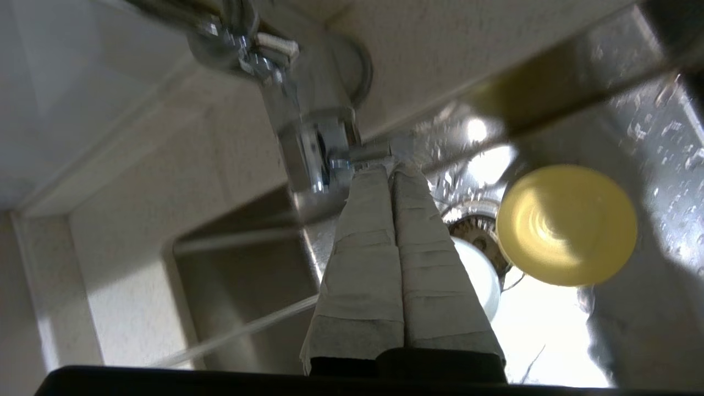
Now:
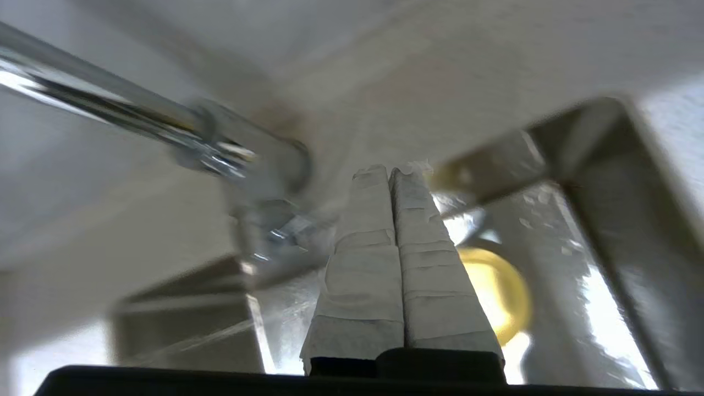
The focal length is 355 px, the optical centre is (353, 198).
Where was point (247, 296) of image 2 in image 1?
[301, 230]
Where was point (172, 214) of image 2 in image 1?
[213, 144]
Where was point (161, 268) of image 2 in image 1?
[209, 205]
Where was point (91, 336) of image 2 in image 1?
[152, 276]
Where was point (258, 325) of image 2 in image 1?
[315, 259]
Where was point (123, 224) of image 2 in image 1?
[163, 159]
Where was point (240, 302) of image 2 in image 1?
[293, 238]
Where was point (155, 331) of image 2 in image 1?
[213, 269]
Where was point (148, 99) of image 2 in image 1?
out of view
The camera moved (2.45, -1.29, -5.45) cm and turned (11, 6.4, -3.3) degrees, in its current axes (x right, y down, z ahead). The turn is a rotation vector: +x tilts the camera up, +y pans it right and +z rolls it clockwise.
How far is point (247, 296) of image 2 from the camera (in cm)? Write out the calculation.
Same point in image 1: (301, 230)
Lens distortion: small
With the camera's turn undone = (301, 230) rotated by (-11, -6.4, 3.3) degrees = (253, 298)
Parallax in x = 253 − 247 = 6 px, too small to triangulate
Depth ≈ 55.3 cm
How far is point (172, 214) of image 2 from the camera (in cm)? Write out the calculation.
Same point in image 1: (213, 144)
Lens distortion: small
With the camera's turn undone = (213, 144) rotated by (-11, -6.4, 3.3) degrees = (169, 202)
Parallax in y = 202 − 214 = -12 px
Pixels from centre = 202 − 198 = 4 px
Depth = (focal length × move down − pixels from centre × move ahead) ÷ parallax = (355 × (-1.29) − 4 × (-5.45)) ÷ (-12) = (-457.95 − (-21.8)) ÷ (-12) = -436.15 ÷ (-12) = 36.3 cm
